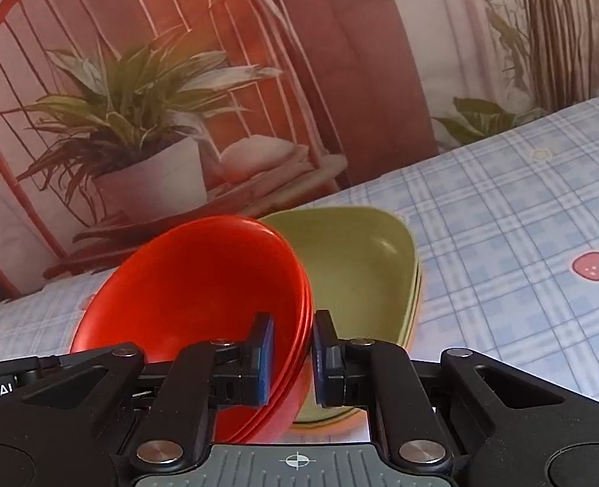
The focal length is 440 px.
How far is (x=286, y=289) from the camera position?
159 mm

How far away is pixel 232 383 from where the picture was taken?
9.3 centimetres

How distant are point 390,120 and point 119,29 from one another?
1.053ft

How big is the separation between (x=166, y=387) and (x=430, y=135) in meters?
0.499

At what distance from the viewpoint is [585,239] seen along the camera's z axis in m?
0.259

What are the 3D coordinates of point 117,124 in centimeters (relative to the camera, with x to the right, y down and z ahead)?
(-20.8, -13.4, 46.8)

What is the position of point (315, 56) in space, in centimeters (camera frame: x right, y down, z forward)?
(1.7, -19.7, 44.6)

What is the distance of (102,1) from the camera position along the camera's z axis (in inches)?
14.72

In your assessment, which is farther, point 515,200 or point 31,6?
point 31,6

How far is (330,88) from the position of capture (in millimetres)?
473

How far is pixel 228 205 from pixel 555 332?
412 millimetres

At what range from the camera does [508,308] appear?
25.3cm

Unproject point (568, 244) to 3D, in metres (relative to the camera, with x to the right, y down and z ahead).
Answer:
(0.182, 0.004, 0.263)

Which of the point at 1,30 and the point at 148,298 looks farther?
the point at 1,30

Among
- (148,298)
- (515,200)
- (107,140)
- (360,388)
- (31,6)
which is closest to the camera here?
(360,388)

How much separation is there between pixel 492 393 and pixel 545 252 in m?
0.236

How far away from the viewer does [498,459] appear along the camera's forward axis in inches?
2.12

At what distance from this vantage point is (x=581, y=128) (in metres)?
0.340

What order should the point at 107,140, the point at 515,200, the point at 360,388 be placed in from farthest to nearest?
1. the point at 107,140
2. the point at 515,200
3. the point at 360,388

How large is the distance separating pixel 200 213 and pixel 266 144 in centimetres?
12.3

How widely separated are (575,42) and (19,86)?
663 millimetres

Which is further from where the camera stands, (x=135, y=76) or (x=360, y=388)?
(x=135, y=76)

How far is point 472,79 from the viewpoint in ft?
1.530
